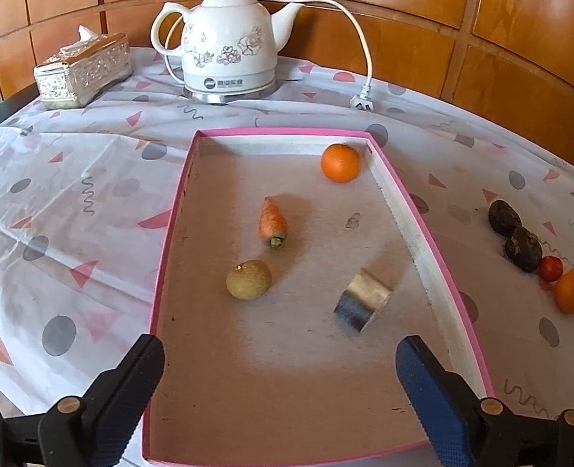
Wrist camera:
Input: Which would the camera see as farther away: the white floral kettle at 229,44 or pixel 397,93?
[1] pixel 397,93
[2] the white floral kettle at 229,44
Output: 1
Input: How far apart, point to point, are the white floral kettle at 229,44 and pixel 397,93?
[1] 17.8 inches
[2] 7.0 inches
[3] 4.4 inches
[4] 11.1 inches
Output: 4
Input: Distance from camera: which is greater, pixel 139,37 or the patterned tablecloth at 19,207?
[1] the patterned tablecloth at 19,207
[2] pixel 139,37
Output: 2
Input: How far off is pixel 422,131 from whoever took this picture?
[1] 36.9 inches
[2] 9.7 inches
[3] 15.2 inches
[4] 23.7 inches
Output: 3
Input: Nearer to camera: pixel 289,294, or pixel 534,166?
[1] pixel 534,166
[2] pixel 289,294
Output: 2
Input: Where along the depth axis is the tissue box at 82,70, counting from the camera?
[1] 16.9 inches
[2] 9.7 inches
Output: 1
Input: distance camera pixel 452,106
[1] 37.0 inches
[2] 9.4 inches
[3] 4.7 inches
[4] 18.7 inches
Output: 4
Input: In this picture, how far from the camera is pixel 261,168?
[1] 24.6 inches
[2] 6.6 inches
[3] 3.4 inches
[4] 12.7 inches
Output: 4
